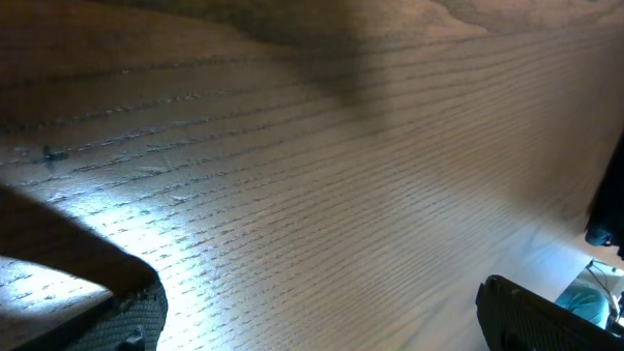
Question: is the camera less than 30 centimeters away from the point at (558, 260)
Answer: No.

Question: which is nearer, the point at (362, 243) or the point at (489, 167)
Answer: The point at (362, 243).

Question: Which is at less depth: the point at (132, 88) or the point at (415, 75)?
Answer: The point at (132, 88).

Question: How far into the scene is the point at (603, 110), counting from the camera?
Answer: Roughly 31.2 centimeters.

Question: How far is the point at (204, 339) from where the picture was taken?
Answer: Roughly 11.6 centimeters.

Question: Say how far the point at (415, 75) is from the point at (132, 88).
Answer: Roughly 9.8 centimeters.

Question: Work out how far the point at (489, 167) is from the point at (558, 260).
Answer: Roughly 37.5 centimeters.

